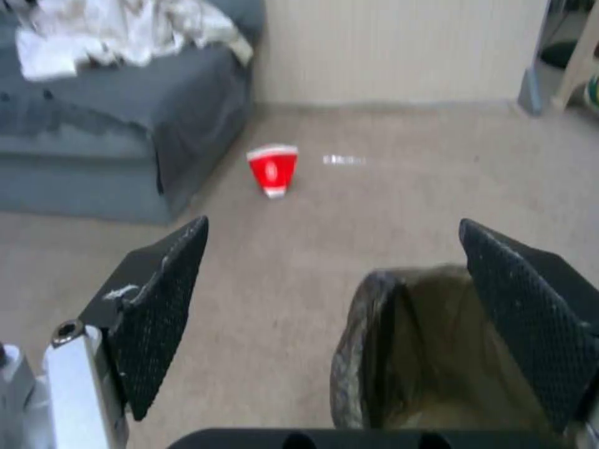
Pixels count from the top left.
Tell me if the small red cup is wider than 4in. Yes or no? Answer: Yes.
The small red cup — depth? Roughly is fine. Reply in plain English. Answer: It's roughly 35in from the lens.
